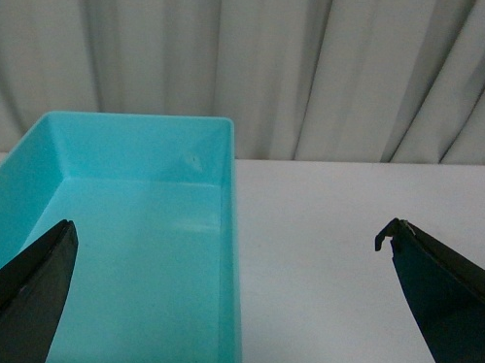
How far away along the pointing direction is the turquoise bin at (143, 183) from the gripper fingertips? (in inches) Roughly is fine.
Answer: 14
Which way should I jog the tool to line it up with the turquoise bin, left or right?
Answer: left
